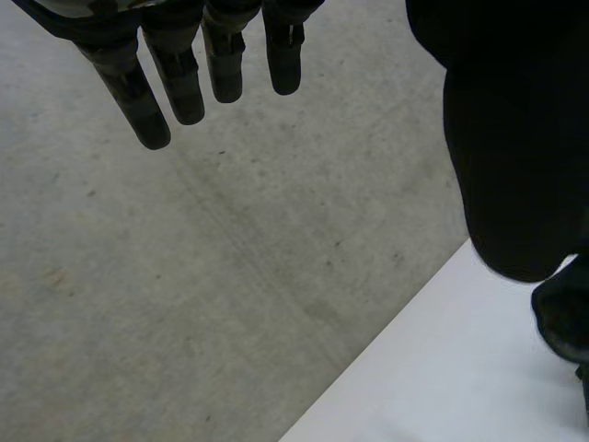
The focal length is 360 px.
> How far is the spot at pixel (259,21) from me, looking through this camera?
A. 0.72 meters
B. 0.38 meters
A
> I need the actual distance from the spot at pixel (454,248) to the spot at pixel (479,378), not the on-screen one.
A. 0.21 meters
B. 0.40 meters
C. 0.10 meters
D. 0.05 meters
B
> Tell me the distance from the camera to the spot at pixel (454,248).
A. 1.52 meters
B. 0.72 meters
B
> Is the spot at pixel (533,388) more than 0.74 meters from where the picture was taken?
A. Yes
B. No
B
